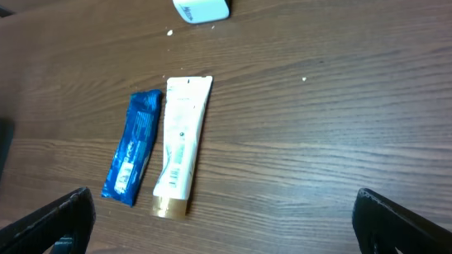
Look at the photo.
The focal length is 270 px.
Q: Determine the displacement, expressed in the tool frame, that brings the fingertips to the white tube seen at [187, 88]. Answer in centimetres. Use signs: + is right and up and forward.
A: -5.8, -8.4, 32.8
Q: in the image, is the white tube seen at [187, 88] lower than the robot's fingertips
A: no
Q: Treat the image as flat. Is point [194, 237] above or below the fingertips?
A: below
